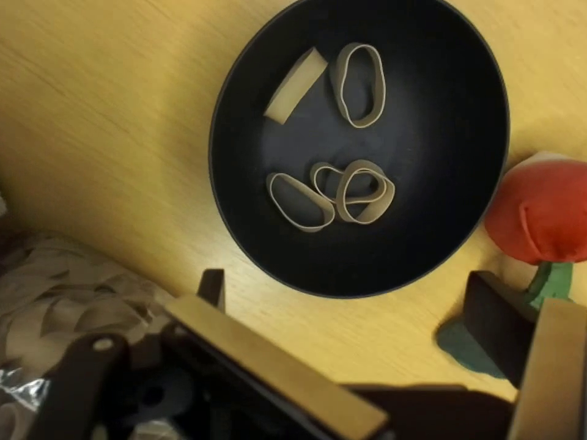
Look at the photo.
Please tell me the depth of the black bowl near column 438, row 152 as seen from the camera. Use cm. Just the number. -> 31.5
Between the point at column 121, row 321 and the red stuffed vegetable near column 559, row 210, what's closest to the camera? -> point at column 121, row 321
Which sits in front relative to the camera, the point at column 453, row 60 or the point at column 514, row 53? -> point at column 453, row 60
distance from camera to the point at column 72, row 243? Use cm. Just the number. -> 28.4
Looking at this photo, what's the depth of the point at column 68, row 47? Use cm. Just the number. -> 25.8
